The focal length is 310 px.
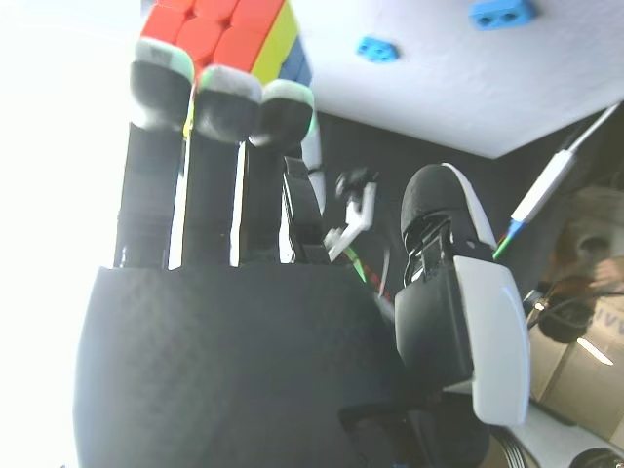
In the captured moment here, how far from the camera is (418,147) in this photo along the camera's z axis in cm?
74.5

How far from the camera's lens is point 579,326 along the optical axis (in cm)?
125.1

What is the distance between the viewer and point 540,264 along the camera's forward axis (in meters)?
0.853

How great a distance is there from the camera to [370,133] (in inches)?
29.89

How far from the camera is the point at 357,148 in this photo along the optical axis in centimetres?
77.2
